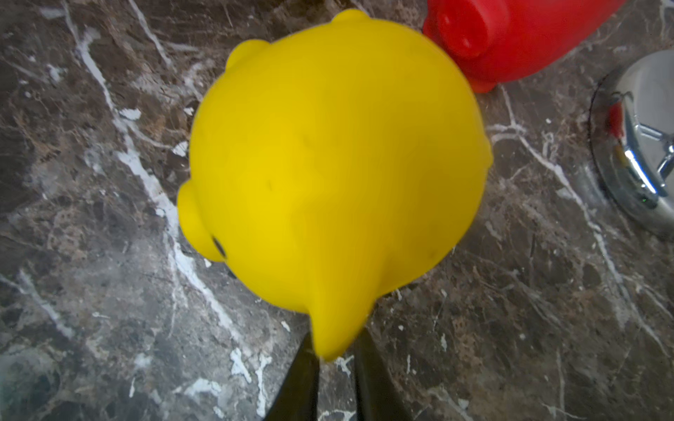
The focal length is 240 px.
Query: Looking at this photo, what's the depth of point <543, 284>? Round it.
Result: 17cm
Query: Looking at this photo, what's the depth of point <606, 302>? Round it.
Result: 17cm
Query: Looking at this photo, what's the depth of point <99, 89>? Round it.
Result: 15cm
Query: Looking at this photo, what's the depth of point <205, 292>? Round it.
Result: 14cm
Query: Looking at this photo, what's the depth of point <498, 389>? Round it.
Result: 15cm
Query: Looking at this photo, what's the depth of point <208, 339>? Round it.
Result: 14cm
